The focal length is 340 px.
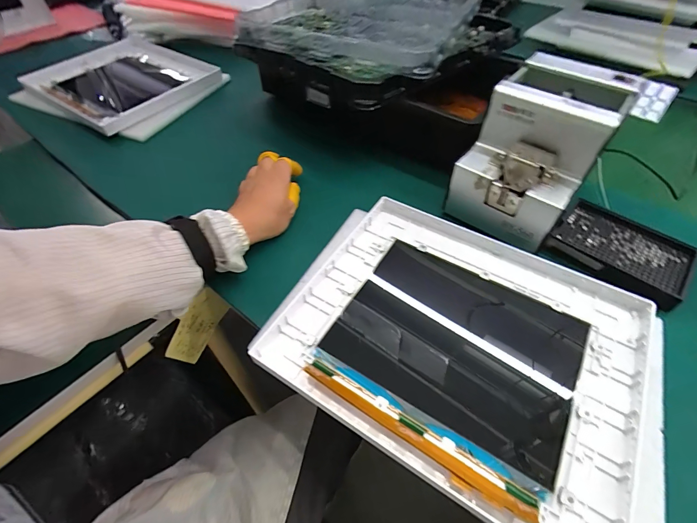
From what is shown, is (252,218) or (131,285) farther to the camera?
(252,218)

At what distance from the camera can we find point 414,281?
3.420ft

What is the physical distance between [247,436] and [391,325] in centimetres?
57.2

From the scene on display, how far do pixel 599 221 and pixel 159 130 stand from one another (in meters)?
0.74

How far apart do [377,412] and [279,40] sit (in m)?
0.57

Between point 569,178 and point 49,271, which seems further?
point 569,178

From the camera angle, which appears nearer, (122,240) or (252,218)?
(122,240)

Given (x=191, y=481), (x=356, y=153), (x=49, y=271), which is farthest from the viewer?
(x=356, y=153)

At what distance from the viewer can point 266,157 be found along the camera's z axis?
48.0cm

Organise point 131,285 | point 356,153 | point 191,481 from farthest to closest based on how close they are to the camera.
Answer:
point 356,153
point 191,481
point 131,285

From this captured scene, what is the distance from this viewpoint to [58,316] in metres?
0.26

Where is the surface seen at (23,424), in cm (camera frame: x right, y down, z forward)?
(-30.3, 15.2, 31.9)

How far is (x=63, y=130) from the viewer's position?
26.65 inches

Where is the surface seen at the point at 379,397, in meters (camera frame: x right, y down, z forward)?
(0.026, 0.116, 0.292)

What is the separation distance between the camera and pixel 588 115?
33.0 centimetres

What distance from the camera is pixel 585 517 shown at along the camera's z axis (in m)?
0.24

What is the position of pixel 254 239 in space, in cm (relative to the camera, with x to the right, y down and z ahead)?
(-11.2, -2.6, 40.9)

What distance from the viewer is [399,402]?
0.30 m

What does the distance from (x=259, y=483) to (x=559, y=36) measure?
1031 mm

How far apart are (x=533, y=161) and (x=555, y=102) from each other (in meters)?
0.06

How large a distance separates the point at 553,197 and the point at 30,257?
0.47m

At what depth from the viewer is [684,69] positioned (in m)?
0.66

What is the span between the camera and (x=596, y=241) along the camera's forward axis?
1.333 ft
